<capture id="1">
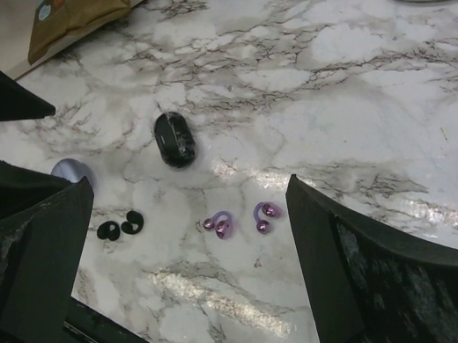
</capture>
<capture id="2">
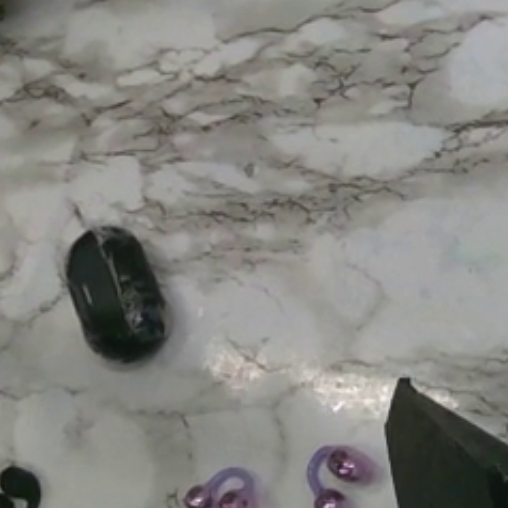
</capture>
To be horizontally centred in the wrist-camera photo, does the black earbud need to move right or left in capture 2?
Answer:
right
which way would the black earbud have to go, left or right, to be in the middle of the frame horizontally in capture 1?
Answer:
right
